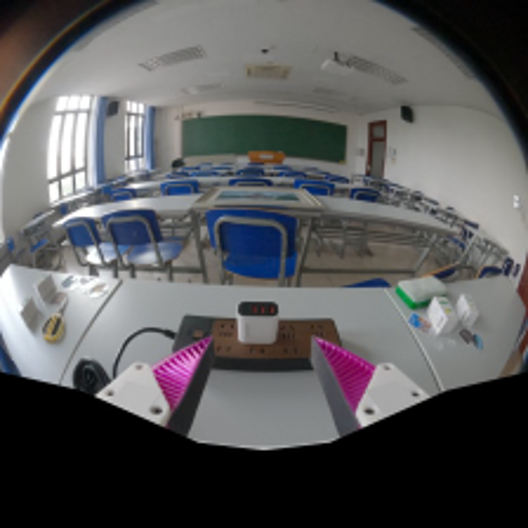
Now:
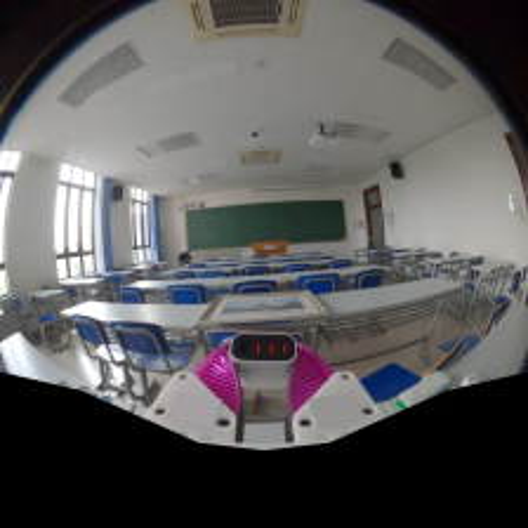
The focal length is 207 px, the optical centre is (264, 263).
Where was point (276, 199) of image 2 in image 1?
[278, 112]
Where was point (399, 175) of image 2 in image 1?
[409, 119]
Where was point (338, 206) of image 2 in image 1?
[341, 130]
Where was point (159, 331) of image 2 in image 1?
[152, 216]
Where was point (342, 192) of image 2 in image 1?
[348, 118]
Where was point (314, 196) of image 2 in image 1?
[318, 116]
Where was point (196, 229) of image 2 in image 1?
[191, 137]
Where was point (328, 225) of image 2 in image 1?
[328, 146]
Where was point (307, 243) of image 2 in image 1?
[305, 159]
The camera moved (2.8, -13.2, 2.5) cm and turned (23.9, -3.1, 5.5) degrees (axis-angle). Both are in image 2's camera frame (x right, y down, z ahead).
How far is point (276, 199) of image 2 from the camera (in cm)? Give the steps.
Same point in image 1: (278, 112)
Lens distortion: too large to triangulate
Estimated depth ~ 662.0 cm
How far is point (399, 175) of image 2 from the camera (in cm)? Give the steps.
Same point in image 1: (409, 119)
Lens distortion: too large to triangulate
Estimated depth ~ 397.7 cm
